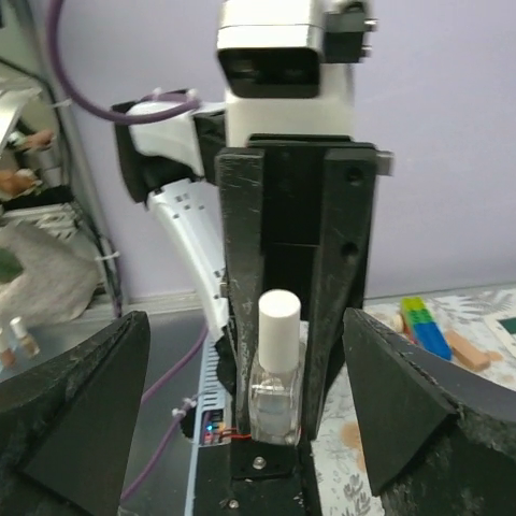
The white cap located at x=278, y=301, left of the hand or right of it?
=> Right
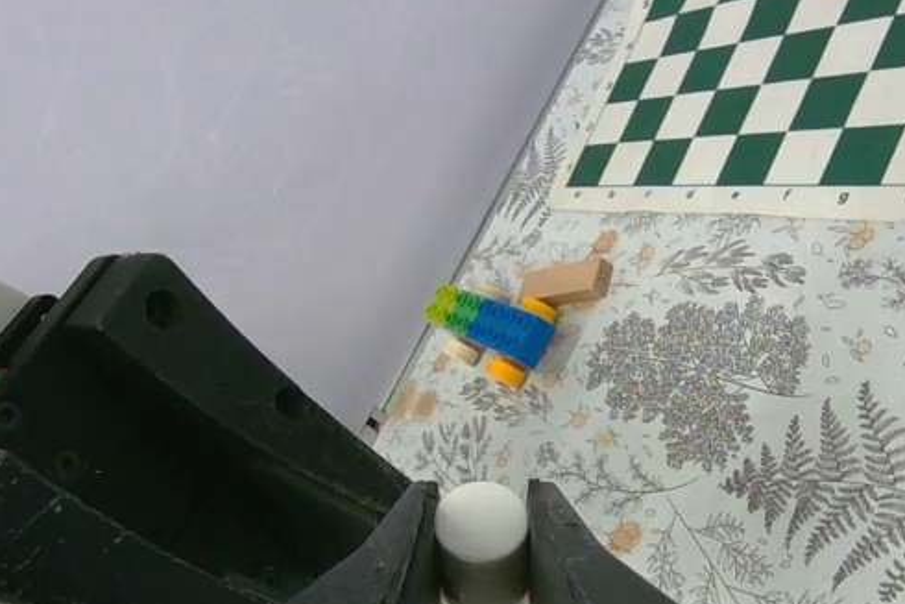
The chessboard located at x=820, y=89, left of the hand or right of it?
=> Right
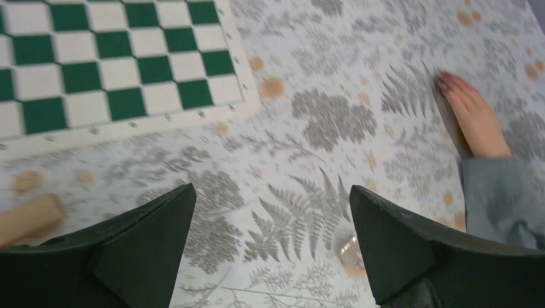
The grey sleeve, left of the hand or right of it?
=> Right
